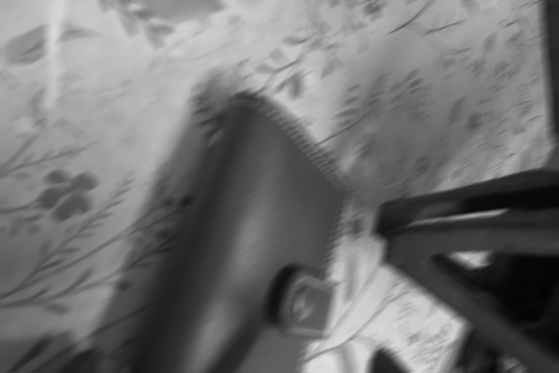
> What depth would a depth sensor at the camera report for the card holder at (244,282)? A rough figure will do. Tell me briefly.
Its depth is about 10 cm.
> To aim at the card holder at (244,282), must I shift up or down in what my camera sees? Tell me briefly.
Go up.
